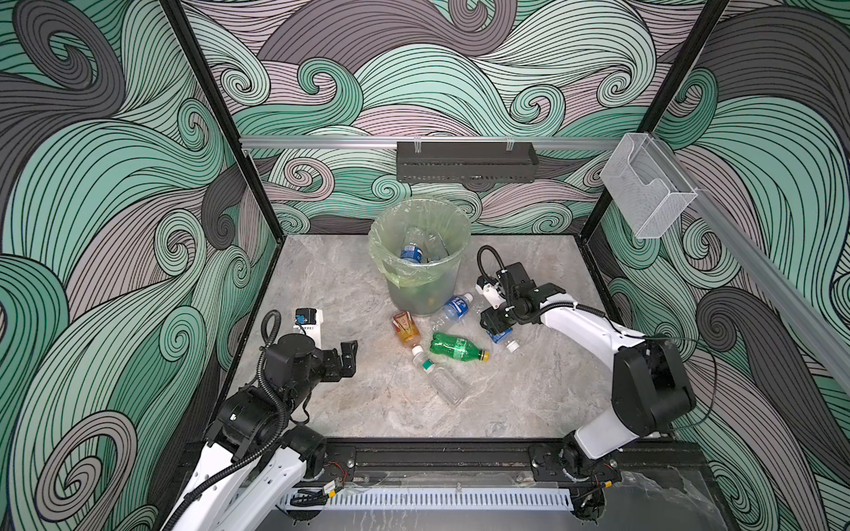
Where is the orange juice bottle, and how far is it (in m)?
(408, 332), 0.913 m
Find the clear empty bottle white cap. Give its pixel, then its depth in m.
(443, 382), 0.883 m
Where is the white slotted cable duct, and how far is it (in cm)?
(556, 498), 71.0 cm
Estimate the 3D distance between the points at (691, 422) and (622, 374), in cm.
57.0
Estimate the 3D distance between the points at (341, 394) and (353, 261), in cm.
46.4
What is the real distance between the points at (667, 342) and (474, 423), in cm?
50.3
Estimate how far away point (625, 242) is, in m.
1.05
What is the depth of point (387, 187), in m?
1.12
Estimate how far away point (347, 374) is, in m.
0.62
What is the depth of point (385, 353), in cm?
93.5
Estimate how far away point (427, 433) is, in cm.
79.4
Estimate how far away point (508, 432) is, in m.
0.80
